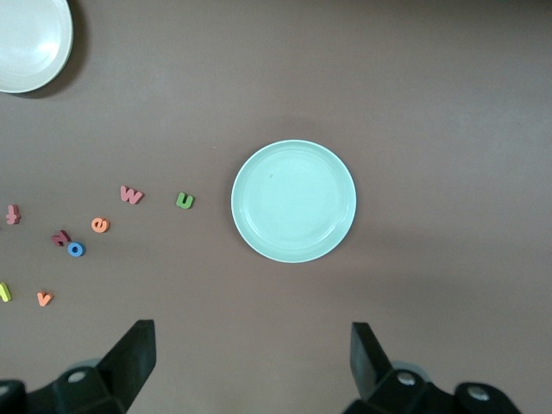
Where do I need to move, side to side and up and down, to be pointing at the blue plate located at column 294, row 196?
right: 4.1 cm / up: 3.4 cm
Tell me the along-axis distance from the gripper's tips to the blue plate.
39.3 cm
